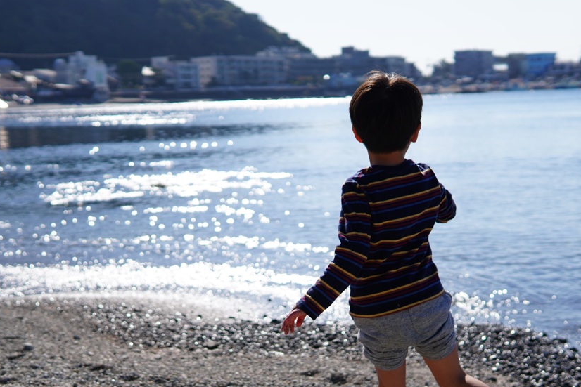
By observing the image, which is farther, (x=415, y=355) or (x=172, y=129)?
(x=172, y=129)

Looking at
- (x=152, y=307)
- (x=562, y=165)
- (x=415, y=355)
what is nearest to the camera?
(x=415, y=355)

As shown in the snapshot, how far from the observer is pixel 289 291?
8.55 metres

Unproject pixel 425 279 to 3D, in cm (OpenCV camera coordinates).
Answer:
(54, 35, 274)

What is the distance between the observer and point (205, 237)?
497 inches

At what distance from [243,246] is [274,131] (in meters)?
40.4

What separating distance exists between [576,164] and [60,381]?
22890 mm

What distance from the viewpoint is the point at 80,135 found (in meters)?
49.5

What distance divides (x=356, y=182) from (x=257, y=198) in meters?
15.6

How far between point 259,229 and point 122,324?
263 inches

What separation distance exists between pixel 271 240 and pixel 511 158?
59.8 feet

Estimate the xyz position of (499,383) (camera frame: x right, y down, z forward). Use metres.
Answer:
(1.64, 1.50, 5.32)

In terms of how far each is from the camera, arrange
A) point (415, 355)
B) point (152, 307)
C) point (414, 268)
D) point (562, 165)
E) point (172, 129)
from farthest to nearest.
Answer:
point (172, 129) > point (562, 165) > point (152, 307) > point (415, 355) > point (414, 268)

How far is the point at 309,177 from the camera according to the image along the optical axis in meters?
23.1

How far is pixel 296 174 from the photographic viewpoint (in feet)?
79.0

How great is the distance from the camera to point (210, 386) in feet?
15.9

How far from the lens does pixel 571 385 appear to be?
17.2ft

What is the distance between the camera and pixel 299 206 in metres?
16.3

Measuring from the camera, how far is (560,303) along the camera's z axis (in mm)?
7840

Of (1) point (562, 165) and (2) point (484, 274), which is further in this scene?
(1) point (562, 165)

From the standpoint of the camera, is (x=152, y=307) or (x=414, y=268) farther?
(x=152, y=307)

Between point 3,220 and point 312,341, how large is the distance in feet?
36.2

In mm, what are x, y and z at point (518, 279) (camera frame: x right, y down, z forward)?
(3022, 1138, 9009)
